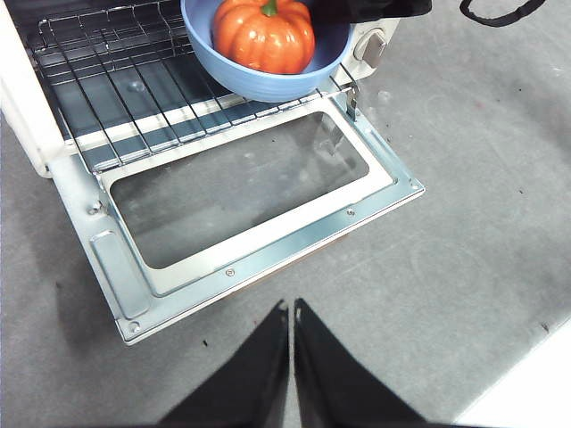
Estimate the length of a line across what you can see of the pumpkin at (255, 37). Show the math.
Real size: about 7.8 cm
Edges: (212, 37), (314, 37)
Apparent size = 314 - 212 = 102 px
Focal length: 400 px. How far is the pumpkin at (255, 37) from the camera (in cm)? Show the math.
Distance = focal length * real size / apparent size = 400 * 7.8 / 102 = 30.6 cm
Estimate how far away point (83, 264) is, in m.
0.333
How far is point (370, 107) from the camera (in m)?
0.496
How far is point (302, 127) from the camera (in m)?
0.457
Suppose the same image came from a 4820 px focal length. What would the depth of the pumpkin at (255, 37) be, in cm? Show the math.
Distance = focal length * real size / apparent size = 4820 * 7.8 / 102 = 368.6 cm
